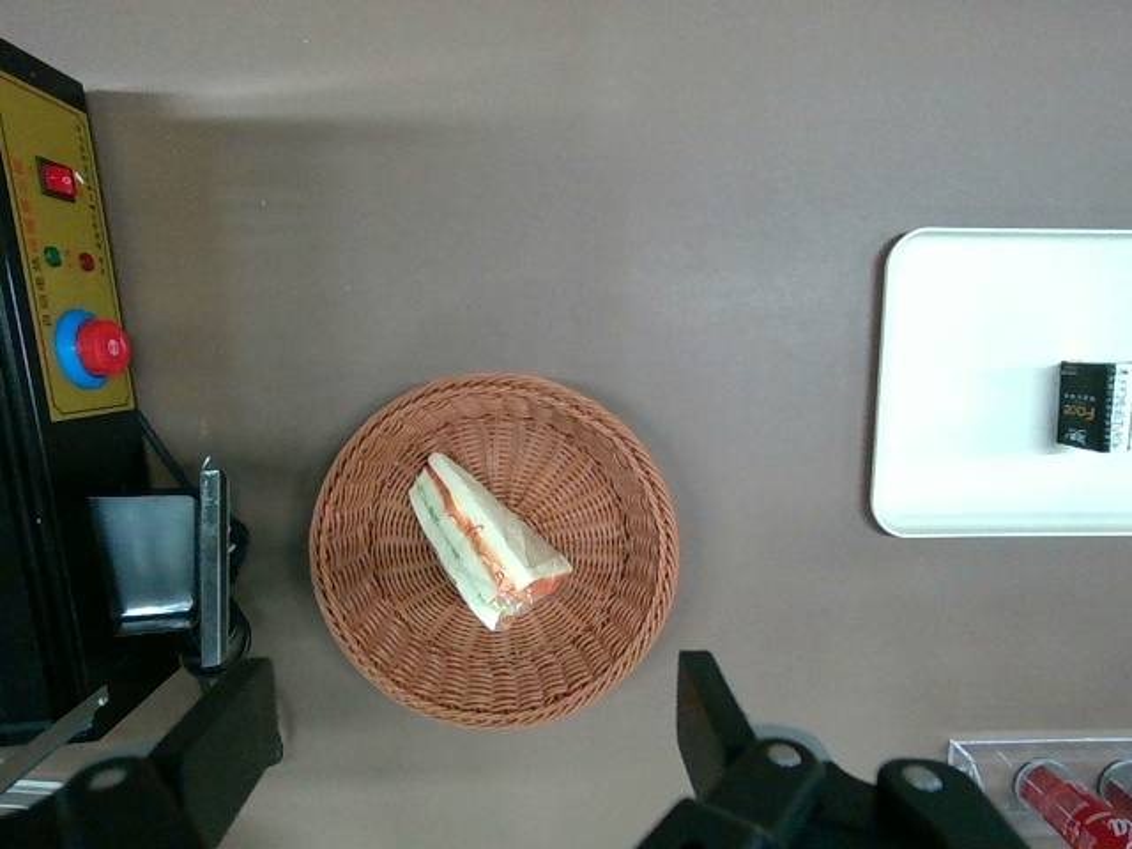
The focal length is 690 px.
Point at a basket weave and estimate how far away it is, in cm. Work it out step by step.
Location: (552, 455)
Edge pixels: (310, 550), (676, 550)
Size in the image = 676 - 310 = 366 px
Real size ≈ 28.8 cm
Depth = focal length · real size / size in the image = 690 · 28.8 / 366 = 54.3 cm
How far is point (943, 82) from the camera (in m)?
0.564
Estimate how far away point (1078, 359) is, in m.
0.596
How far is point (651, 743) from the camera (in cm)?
63.1
